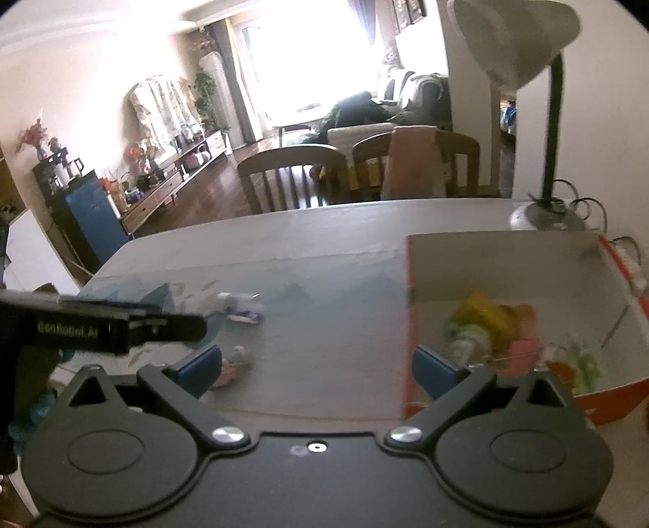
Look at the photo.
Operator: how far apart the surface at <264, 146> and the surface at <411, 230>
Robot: roughly 428.1 cm
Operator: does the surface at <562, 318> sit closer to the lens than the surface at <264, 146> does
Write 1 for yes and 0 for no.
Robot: 1
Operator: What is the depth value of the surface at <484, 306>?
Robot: roughly 28.2 cm
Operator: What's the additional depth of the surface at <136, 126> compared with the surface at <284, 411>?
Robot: roughly 235.7 cm
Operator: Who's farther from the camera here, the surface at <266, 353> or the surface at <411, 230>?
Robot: the surface at <411, 230>
